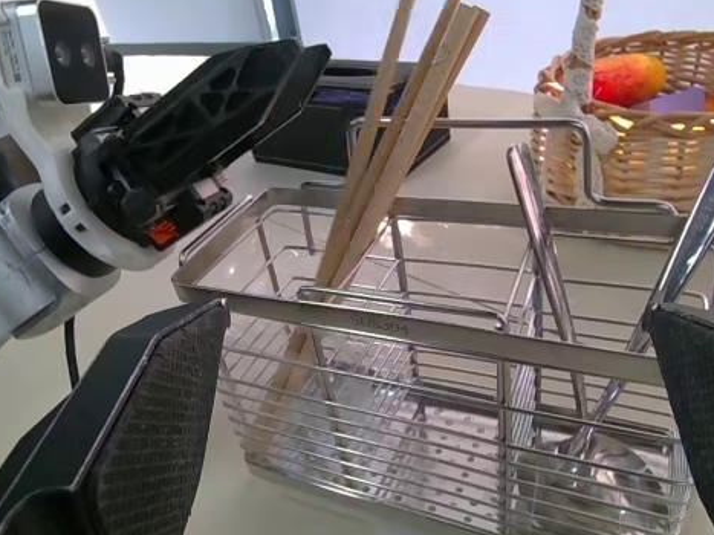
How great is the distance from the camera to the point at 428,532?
285 mm

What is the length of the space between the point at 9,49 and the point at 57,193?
0.053 m

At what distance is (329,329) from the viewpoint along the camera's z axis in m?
0.214

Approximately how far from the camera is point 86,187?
0.228m

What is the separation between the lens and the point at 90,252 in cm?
24.1

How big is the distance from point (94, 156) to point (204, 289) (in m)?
0.064

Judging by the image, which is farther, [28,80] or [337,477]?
[337,477]

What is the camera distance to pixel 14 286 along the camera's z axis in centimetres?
24.5

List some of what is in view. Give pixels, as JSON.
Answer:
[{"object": "basket", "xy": [473, 372]}]

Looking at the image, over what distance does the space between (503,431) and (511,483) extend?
1.29 inches

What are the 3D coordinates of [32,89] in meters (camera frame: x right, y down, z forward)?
(-0.120, -0.066, 0.220)

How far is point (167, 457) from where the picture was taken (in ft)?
0.243

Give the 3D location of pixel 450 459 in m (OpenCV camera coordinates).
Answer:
(0.046, 0.096, 0.301)

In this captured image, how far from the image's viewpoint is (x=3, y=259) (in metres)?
0.244

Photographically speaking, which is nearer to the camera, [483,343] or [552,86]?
[483,343]

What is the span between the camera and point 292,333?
24.5 centimetres

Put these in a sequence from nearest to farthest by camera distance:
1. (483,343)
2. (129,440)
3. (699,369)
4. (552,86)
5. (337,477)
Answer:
(129,440), (699,369), (483,343), (337,477), (552,86)

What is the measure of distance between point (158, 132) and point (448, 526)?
0.218 m
